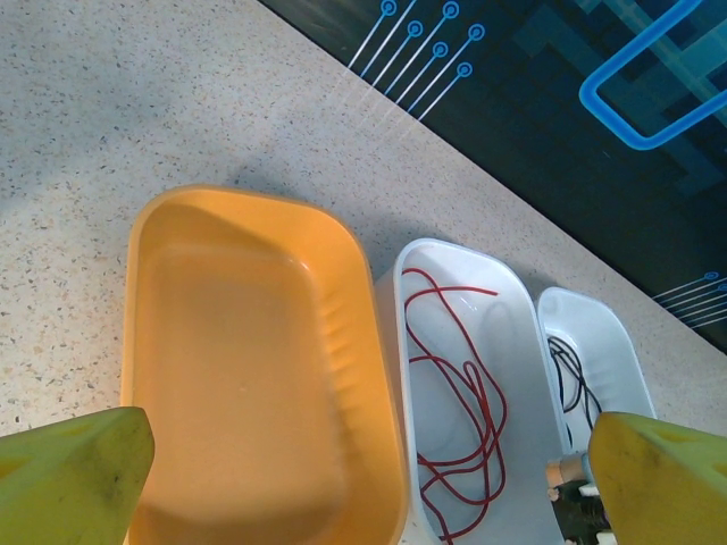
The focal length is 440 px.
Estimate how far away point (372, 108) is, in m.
0.528
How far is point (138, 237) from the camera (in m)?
0.250
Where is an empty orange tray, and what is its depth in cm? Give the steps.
Position in the image: (148, 227)
Edge pixels: (122, 365), (384, 365)
Apparent size = 384 - 122 = 262 px
Real size ≈ 16.1 cm
Distance = focal length × real size / apparent size = 440 × 16.1 / 262 = 27.0 cm
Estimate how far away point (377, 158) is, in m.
0.495
